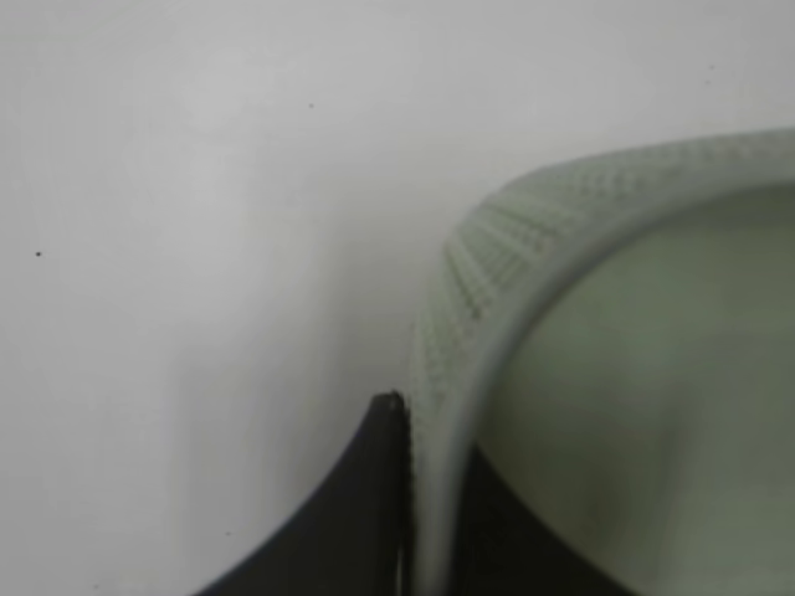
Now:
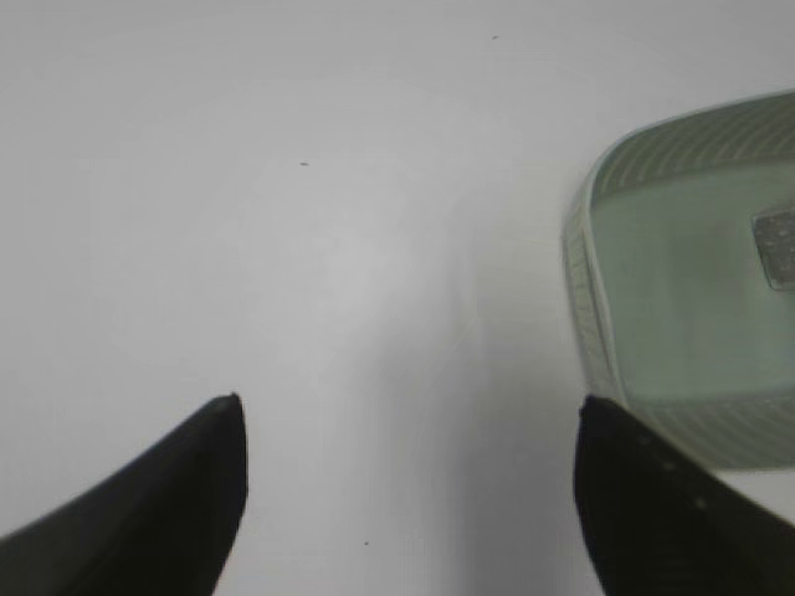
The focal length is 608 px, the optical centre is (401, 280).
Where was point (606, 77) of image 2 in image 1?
out of view
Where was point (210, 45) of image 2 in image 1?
out of view
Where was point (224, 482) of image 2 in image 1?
on the gripper
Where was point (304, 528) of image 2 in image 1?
out of view
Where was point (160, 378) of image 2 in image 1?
out of view
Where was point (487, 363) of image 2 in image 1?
out of view
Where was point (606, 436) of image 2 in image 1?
on the gripper
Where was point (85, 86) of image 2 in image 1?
out of view
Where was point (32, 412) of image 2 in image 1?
out of view
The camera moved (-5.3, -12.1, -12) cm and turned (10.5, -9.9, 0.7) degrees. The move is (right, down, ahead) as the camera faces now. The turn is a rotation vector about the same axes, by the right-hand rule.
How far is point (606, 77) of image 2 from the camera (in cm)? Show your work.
Match in image 1: out of view, so can't triangulate
Depth: about 33.8 cm
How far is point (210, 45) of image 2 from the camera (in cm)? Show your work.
Match in image 1: out of view, so can't triangulate
Depth: about 35.5 cm
